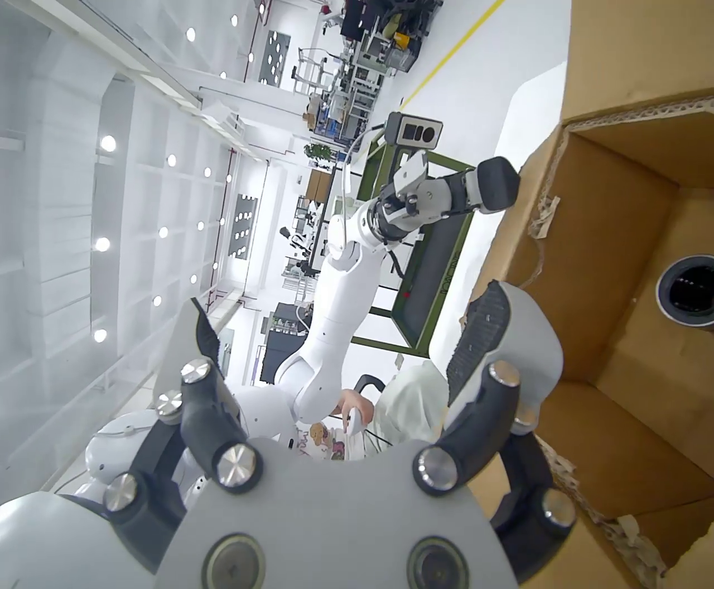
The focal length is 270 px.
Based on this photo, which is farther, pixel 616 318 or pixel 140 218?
pixel 140 218

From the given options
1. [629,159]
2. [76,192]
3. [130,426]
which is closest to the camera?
[629,159]

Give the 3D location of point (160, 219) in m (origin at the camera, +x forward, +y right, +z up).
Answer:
(5.134, -3.712, 1.282)

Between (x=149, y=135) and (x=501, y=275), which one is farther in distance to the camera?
(x=149, y=135)

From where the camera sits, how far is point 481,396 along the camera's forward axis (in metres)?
0.070

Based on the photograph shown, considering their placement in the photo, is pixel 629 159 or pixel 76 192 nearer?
pixel 629 159

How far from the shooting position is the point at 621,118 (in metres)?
0.152

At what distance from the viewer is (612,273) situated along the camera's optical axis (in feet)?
0.791

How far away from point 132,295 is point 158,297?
0.675 m

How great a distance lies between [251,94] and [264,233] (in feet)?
9.766

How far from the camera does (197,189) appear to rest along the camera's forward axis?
234.16 inches

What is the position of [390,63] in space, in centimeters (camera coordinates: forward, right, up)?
(343.0, 56.3, 298.1)

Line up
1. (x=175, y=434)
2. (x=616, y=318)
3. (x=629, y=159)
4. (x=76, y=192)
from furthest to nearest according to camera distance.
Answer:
(x=76, y=192) > (x=616, y=318) > (x=629, y=159) > (x=175, y=434)

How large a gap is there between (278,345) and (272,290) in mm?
2022

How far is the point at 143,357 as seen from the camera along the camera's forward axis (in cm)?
524.1

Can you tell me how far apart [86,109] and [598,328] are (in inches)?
226.30

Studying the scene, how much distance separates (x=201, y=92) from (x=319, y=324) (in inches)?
257.89

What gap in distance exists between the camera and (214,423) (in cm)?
6.6

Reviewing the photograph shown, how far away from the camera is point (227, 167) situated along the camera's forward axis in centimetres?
670.1

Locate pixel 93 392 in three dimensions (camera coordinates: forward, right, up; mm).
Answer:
(4205, -4282, -1823)

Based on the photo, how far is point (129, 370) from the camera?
495.4 centimetres

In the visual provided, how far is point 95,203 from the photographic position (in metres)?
3.867

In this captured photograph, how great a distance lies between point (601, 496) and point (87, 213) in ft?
18.363
